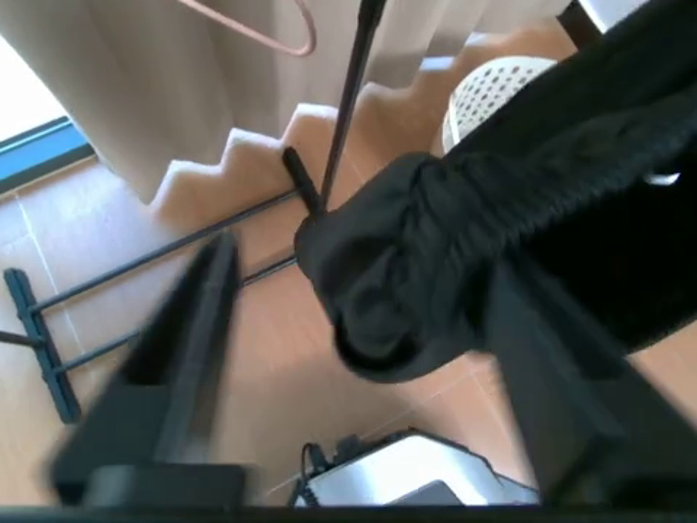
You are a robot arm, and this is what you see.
Seen from the camera, point 93,243 lies at a depth of 1.187 m.
The camera is separated from point 325,87 by 1.231 m.
The distance between the lens and point 481,419 is 1.234 m.
From where the picture was taken, point 137,282 is about 1.185 m away.
The scene depth at point 487,417 is 1.237 m.
